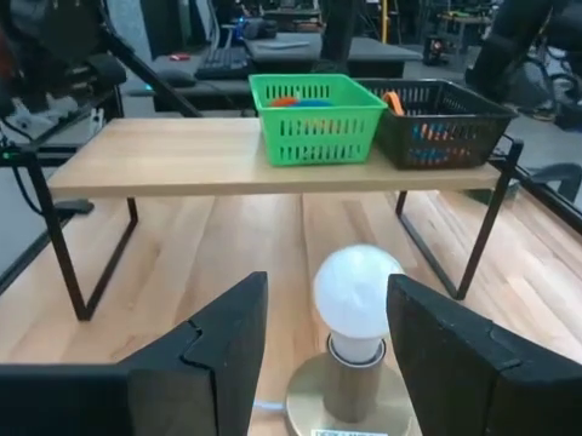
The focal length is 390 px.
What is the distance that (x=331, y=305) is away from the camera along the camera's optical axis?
0.232 metres

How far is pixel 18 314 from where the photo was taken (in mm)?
398

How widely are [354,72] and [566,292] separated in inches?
31.19

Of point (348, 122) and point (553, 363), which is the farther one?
point (348, 122)

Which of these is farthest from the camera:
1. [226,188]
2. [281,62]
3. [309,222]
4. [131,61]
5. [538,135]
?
[538,135]

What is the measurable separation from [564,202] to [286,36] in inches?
40.88

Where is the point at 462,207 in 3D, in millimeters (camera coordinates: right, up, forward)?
(272, 16, 615)

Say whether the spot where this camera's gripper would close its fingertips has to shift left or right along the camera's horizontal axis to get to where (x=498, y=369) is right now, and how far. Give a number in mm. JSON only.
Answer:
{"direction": "right", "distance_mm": 19}

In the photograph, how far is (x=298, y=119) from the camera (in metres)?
0.336

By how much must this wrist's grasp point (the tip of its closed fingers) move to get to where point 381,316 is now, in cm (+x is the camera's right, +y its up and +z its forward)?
(4.0, -3.8, 11.7)

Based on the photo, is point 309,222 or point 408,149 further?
point 309,222

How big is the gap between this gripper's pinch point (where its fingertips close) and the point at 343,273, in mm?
127

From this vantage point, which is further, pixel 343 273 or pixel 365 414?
pixel 365 414

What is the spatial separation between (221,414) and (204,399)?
12 mm

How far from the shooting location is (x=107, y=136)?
1.411 feet

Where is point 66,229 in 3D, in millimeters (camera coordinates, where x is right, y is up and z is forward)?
(-309, -16, 542)

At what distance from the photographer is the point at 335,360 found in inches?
10.36

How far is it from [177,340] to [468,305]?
413mm

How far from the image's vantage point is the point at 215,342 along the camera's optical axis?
0.066 meters

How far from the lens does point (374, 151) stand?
392mm

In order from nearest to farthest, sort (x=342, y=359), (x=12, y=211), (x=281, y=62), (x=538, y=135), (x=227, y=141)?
(x=342, y=359)
(x=227, y=141)
(x=281, y=62)
(x=12, y=211)
(x=538, y=135)

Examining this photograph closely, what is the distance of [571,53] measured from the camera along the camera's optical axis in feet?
1.548

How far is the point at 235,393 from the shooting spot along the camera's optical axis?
0.072 metres

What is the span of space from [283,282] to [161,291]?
0.134 metres

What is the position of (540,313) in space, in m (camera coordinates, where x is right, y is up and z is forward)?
(0.262, -0.100, 0.405)

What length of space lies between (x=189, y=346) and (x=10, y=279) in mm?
488

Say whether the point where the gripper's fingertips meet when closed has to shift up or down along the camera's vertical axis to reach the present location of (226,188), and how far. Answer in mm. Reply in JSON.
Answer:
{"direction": "up", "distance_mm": 45}
